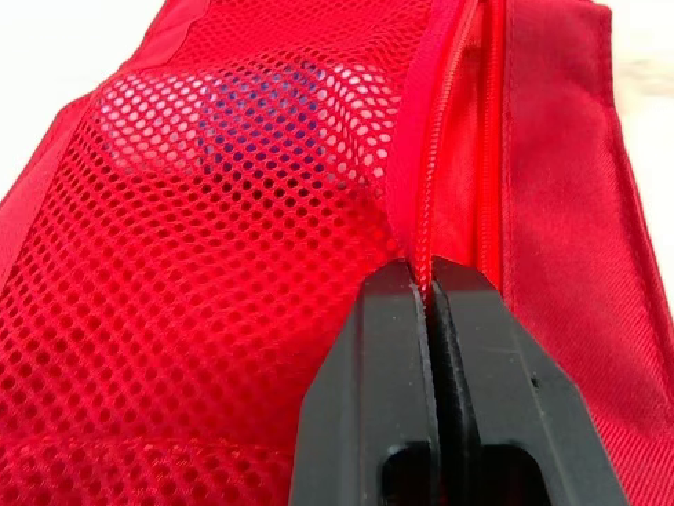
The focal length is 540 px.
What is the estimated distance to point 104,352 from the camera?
106 mm

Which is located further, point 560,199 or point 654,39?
point 654,39

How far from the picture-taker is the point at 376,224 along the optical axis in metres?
0.109

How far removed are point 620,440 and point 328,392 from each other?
0.064m

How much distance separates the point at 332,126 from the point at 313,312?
4.3cm

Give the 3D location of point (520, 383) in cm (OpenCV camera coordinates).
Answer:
(2.1, 1.5, 6.2)

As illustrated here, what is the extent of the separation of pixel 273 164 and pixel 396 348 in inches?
2.72

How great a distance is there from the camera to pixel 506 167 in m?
0.129

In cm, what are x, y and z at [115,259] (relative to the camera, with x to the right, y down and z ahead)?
(-4.7, 0.1, 11.7)

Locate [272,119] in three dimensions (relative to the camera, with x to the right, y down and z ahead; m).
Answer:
(-0.015, -0.032, 0.127)

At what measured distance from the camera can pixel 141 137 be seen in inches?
5.30

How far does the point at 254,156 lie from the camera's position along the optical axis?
0.125 metres

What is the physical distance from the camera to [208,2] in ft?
0.599

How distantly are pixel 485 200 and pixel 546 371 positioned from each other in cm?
6.5

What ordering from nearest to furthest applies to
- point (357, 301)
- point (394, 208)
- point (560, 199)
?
point (357, 301)
point (394, 208)
point (560, 199)

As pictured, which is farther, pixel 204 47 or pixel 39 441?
pixel 204 47

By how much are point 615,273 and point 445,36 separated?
66mm

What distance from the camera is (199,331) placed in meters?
0.104

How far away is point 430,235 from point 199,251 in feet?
0.176

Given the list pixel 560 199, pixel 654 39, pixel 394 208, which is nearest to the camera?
pixel 394 208

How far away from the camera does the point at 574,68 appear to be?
0.493 feet

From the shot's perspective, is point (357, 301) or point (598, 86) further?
point (598, 86)

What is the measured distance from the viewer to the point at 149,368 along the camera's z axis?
102 millimetres
